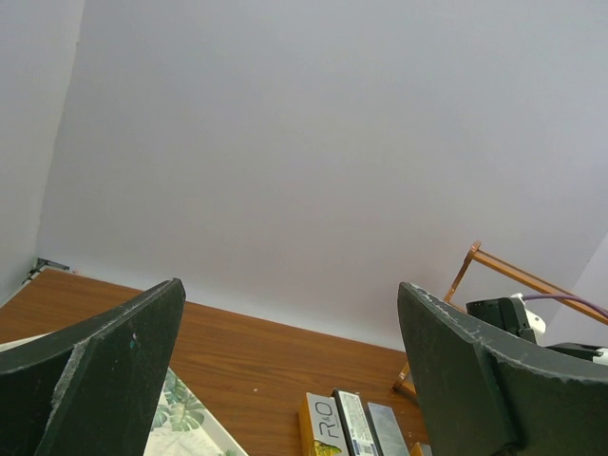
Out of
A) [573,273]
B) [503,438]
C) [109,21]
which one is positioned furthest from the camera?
[573,273]

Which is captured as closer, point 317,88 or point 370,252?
point 317,88

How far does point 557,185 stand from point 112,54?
0.93m

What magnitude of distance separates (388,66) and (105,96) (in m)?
0.50

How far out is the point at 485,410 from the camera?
0.255ft

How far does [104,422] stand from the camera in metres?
0.09

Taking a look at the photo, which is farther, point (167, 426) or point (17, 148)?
point (17, 148)

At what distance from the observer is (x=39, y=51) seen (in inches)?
19.75

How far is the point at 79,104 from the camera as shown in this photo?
2.026 feet

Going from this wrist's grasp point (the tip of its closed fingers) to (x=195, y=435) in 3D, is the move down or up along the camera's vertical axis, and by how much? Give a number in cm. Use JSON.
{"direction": "down", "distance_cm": 23.0}

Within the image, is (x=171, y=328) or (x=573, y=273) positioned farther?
(x=573, y=273)

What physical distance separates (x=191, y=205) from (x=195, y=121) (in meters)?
0.16

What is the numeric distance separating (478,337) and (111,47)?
70.5cm

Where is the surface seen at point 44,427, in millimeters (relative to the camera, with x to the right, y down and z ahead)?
(-51, 38, 70)

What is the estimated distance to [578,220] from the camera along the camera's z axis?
866mm

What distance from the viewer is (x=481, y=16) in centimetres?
67.3

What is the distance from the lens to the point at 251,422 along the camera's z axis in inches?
20.37

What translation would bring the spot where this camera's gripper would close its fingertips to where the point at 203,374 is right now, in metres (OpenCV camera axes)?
(-0.155, 0.196, 0.417)

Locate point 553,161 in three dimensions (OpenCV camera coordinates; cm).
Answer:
(53.1, -15.3, 79.9)

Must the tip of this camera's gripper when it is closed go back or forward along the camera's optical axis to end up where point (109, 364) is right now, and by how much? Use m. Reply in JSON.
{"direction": "back", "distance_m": 0.055}

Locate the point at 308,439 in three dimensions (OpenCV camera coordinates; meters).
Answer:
(-0.003, 0.280, 0.494)

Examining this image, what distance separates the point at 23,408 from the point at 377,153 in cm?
71.3

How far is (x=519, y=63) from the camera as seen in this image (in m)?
0.71

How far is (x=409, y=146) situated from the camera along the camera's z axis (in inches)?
28.95

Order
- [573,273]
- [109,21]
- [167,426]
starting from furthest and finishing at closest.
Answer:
1. [573,273]
2. [109,21]
3. [167,426]

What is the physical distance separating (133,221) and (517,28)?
81.3cm

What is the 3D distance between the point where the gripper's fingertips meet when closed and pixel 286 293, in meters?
0.67
